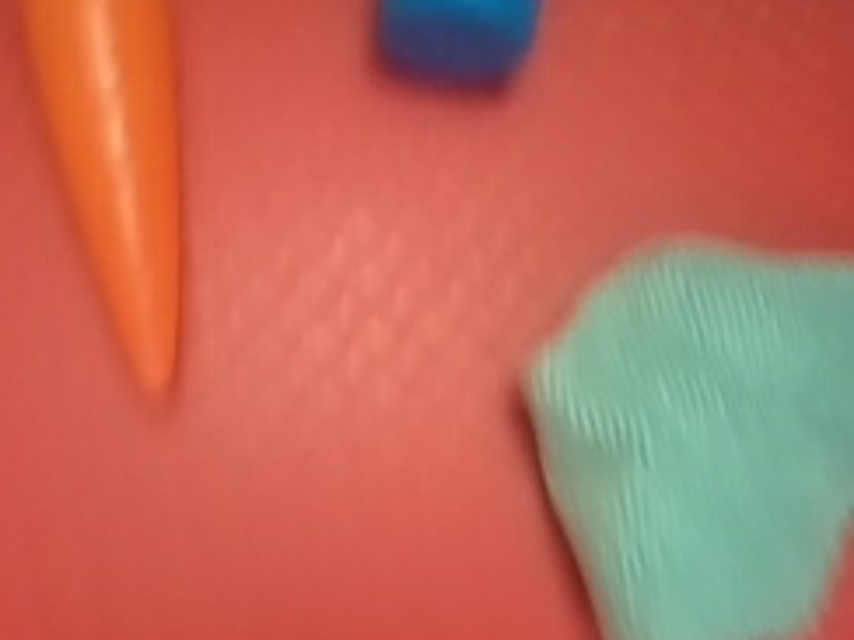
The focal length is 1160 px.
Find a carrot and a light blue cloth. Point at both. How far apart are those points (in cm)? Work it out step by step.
Carrot: at (96, 8), depth ~ 24.0 cm
Light blue cloth: at (726, 407), depth ~ 25.5 cm
Gap across the image ~ 15.9 cm
Depth gap = 25.5 - 24.0 = 1.5 cm
Straight-line distance = sqrt(gap across the image**2 + depth gap**2) = sqrt(15.9**2 + 1.5**2) = 16.0 cm
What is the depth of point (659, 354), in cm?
25.4
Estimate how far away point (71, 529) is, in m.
0.249
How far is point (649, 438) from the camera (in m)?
0.252
